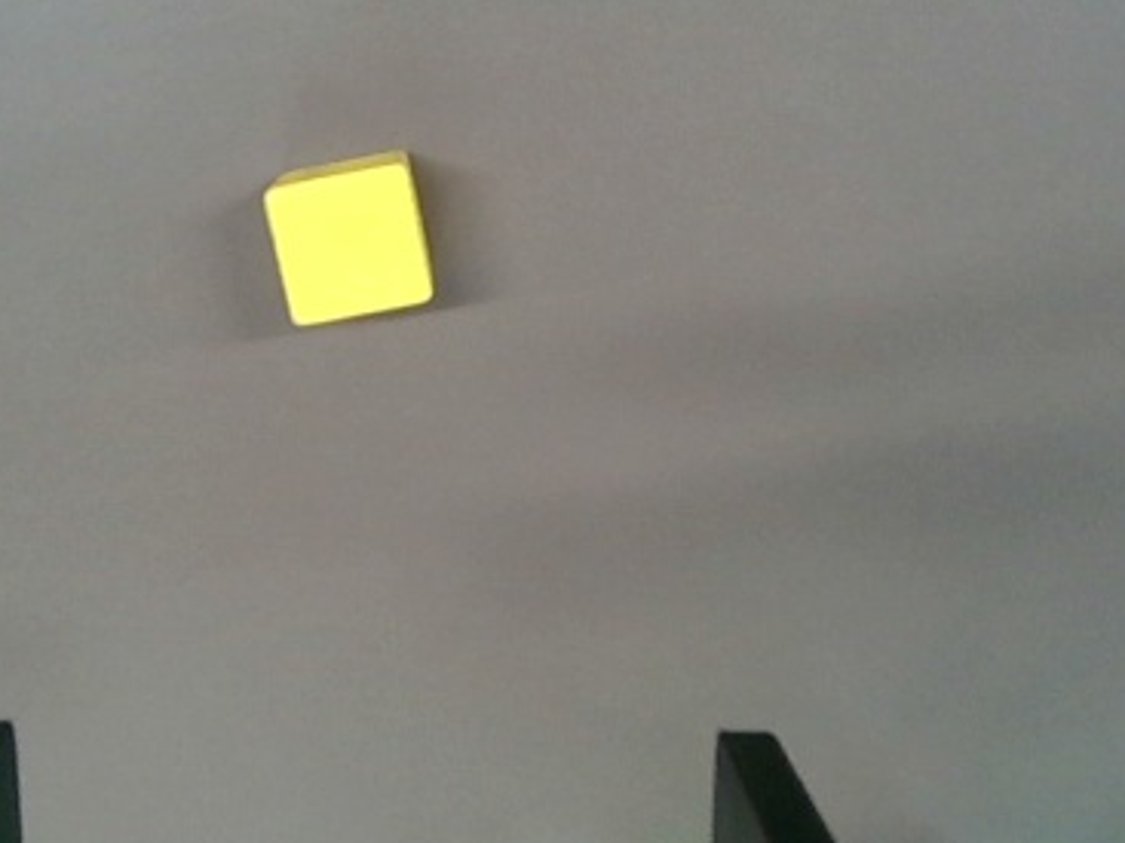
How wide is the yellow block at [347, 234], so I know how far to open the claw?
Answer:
2.0 inches
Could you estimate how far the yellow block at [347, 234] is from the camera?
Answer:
15.8 inches
